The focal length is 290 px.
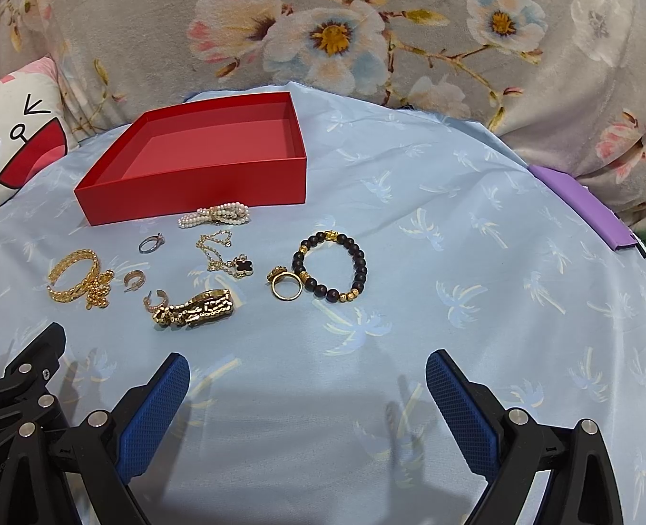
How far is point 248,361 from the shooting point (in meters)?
0.151

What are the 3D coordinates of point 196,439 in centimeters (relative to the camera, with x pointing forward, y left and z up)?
(11.3, 6.0, -8.5)

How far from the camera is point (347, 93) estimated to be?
0.485 metres

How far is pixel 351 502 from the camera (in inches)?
3.80

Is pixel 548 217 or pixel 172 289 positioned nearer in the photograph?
pixel 172 289

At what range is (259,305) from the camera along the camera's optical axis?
0.183m

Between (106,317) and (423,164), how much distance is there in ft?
1.235

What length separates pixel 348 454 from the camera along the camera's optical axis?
0.379ft

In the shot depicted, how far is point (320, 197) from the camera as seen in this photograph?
291mm

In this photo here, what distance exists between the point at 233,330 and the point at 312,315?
0.049 m

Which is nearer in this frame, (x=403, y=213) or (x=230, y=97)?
(x=403, y=213)

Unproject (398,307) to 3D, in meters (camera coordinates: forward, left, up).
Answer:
(0.188, -0.050, -0.029)

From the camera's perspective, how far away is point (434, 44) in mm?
381

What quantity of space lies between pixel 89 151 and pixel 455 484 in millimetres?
671

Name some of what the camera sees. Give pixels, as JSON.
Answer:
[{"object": "pearl strand", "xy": [216, 214]}, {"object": "gold chain necklace", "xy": [218, 261]}, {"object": "gold ring", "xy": [285, 286]}, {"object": "gold bangle", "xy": [71, 275]}, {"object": "dark bead bracelet", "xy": [331, 264]}, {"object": "gold watch band", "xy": [194, 314]}]

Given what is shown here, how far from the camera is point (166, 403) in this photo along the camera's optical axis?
84mm

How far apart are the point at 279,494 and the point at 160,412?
2.58 inches

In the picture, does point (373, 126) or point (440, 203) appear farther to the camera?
point (373, 126)
